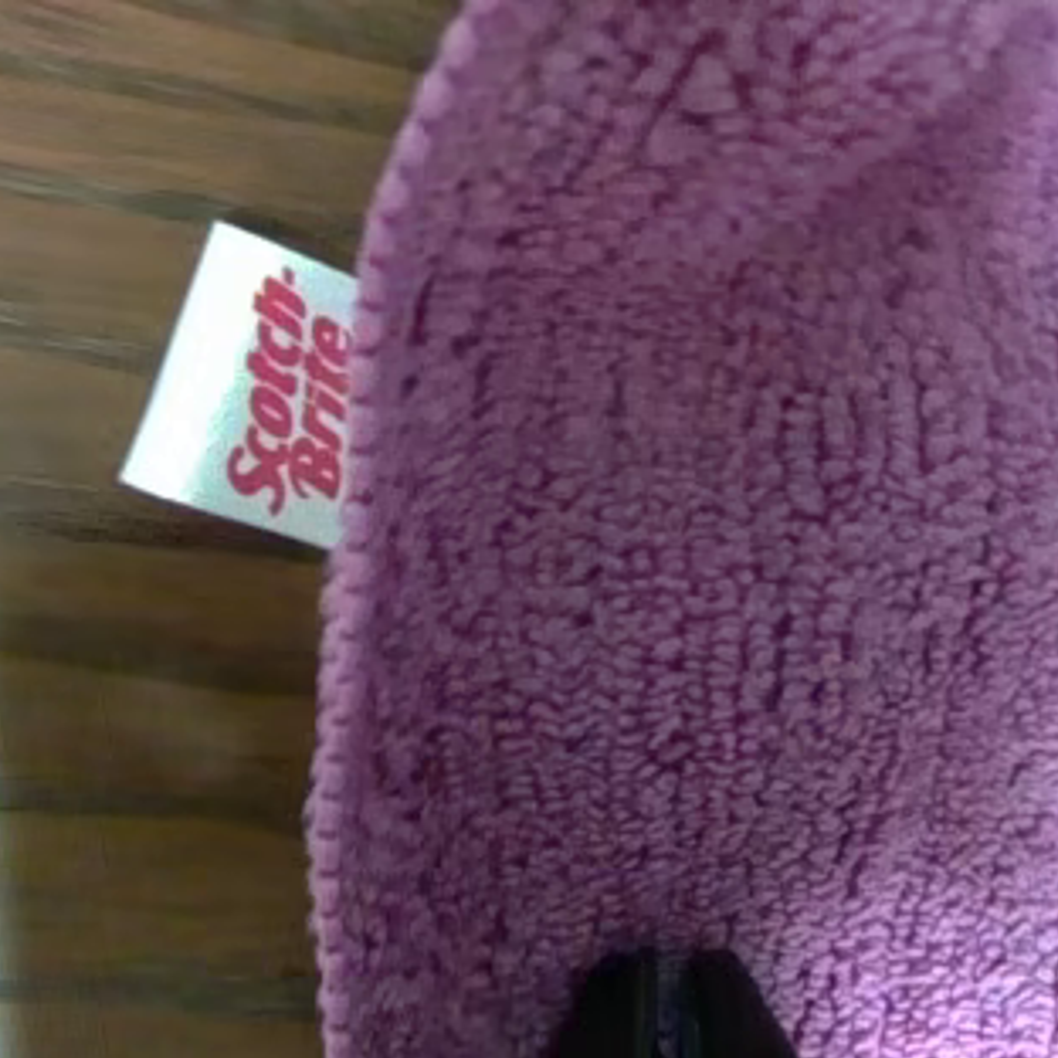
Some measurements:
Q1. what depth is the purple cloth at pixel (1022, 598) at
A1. 9.8 centimetres

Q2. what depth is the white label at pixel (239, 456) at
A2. 8.2 centimetres

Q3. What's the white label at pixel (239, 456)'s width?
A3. 1.3 centimetres

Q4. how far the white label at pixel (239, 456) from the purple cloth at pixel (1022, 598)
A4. 6.7 centimetres

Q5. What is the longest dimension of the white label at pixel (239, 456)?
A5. 2.0 centimetres

